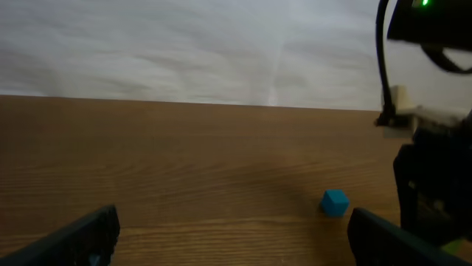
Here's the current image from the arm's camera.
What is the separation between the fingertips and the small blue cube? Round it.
Looks like 0.29 m.
